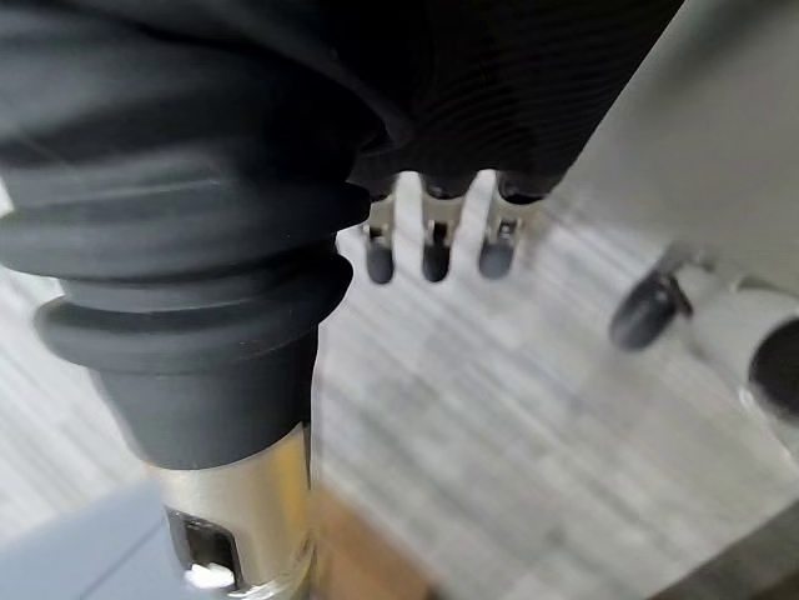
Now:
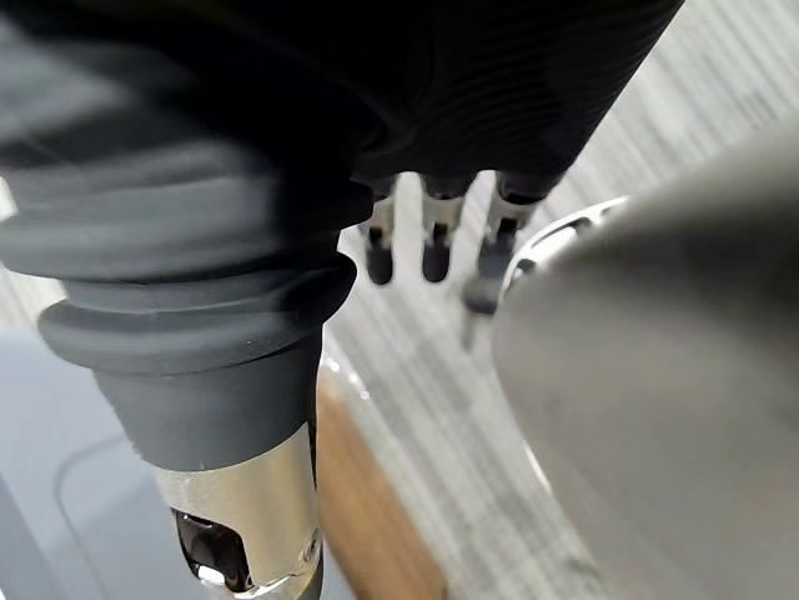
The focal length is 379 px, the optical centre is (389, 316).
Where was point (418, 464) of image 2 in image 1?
[380, 495]
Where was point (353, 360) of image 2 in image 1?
hidden
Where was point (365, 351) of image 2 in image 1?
hidden
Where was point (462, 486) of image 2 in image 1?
[419, 504]
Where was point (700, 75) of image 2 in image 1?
hidden
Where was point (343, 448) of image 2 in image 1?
[314, 503]
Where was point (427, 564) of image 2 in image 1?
[414, 570]
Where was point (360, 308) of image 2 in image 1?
hidden
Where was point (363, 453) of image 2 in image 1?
[336, 498]
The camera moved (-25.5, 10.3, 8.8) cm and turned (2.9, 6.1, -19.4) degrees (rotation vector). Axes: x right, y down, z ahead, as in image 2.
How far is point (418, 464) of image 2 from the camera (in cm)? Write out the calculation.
In image 1: (380, 495)
Lens distortion: small
With the camera's turn undone = (380, 495) rotated by (-2.9, -6.1, 19.4) degrees = (274, 501)
Shift in x = 274 - 418 = -144 px
Pixels from centre = 274 - 389 = -115 px
Depth = (focal length · move right - pixels from centre · move ahead) / shift = (379 · (-25.5) - (-115) · 8.8) / (-144) = (-9664.5 - (-1012)) / (-144) = -8652.5 / (-144) = 60.1 cm
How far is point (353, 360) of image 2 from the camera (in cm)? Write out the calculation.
In image 1: hidden, so can't triangulate
Depth ≈ 61.6 cm
